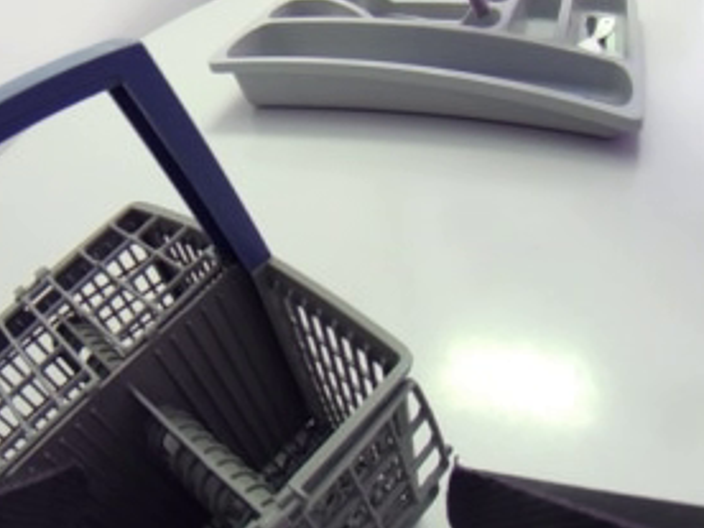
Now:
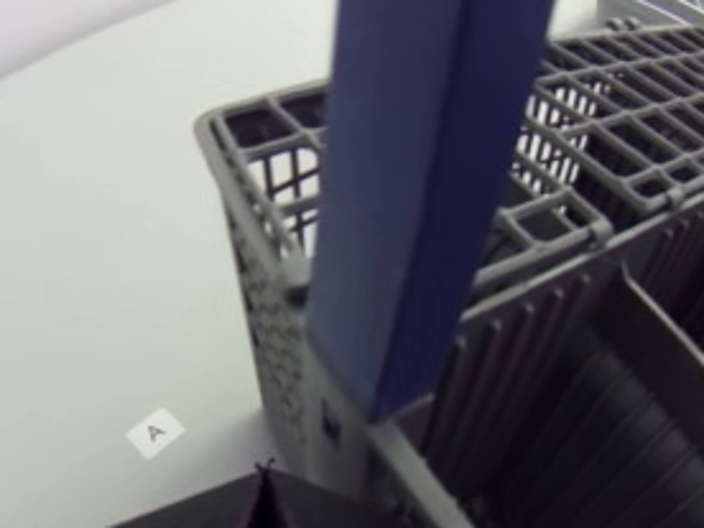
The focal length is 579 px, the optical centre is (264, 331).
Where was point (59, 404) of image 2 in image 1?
out of view
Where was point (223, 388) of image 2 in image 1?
out of view
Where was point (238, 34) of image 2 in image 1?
out of view
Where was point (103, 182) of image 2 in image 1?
out of view
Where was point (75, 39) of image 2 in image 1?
out of view
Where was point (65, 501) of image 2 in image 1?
out of view
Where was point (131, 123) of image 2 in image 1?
out of view
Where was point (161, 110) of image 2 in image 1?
out of view
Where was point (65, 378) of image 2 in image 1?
out of view
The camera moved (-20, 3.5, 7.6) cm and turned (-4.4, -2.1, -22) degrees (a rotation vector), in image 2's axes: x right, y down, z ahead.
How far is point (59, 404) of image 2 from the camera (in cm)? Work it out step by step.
Same point in image 1: out of view, so can't triangulate
Depth ≈ 22.0 cm
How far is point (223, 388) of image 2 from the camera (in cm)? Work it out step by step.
Same point in image 1: out of view, so can't triangulate
Depth ≈ 21.9 cm
